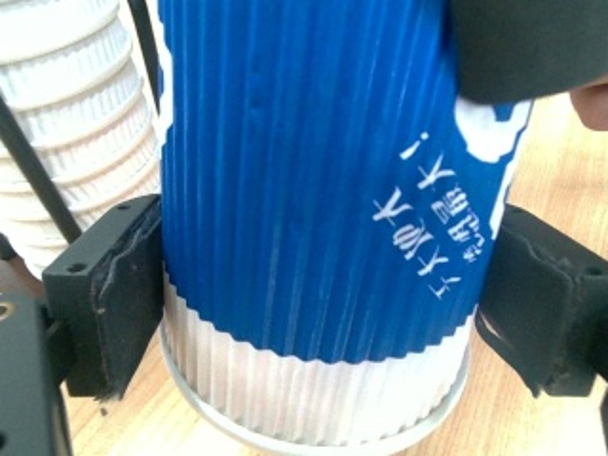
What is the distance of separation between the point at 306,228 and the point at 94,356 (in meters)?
0.045

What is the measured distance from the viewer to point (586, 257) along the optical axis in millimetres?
76

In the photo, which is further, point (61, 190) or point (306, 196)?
point (61, 190)

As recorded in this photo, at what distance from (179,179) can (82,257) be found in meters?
0.023

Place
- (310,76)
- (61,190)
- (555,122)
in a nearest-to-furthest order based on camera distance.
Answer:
1. (310,76)
2. (61,190)
3. (555,122)

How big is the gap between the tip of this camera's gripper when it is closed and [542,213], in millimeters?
177

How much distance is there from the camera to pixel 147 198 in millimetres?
97

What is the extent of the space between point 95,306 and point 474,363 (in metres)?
0.153

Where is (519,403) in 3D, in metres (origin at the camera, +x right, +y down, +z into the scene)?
(0.083, 0.068, 0.161)

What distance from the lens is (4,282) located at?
189 millimetres

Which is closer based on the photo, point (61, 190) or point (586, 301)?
point (586, 301)

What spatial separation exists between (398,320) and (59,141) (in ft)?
0.410

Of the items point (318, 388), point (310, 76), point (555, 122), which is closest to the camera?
point (310, 76)

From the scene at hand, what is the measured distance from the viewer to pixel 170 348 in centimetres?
9.3

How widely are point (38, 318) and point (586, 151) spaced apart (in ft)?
1.038

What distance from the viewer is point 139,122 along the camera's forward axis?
0.530 ft

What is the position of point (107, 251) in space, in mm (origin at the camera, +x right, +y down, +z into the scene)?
(-36, 4, 74)

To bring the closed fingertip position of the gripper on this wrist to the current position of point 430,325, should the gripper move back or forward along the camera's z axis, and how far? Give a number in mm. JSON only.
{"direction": "back", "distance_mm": 38}

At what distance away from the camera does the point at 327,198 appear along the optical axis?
0.061 m

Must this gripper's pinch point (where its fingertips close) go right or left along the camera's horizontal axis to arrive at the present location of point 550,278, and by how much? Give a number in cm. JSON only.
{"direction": "right", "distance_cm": 3.8}

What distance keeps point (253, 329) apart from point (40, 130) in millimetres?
107

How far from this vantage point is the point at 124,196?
16.6cm

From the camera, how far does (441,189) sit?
6.3 cm

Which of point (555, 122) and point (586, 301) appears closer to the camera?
point (586, 301)

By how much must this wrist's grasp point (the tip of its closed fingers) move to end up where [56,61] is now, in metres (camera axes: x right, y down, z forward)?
(-0.082, -0.053, 0.011)

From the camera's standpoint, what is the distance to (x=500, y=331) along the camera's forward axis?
0.087 metres

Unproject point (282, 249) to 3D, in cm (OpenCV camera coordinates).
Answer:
(-0.4, 0.3, 6.6)
